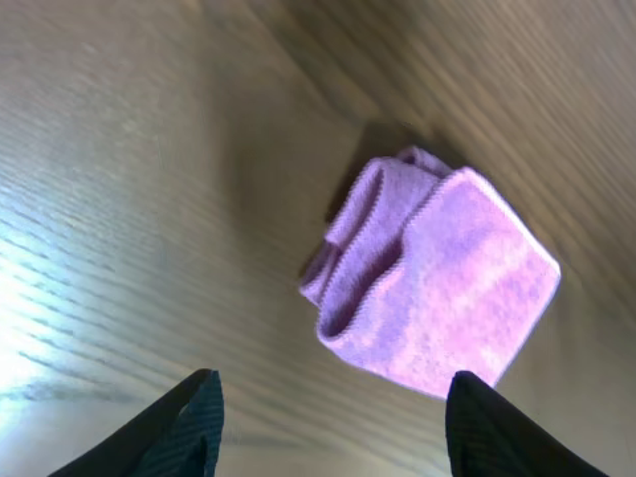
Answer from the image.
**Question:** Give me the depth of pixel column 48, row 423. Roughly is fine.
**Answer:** 21 centimeters

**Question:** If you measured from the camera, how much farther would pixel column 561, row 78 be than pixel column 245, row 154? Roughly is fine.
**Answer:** 8 centimeters

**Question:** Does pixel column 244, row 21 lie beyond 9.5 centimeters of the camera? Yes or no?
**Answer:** yes

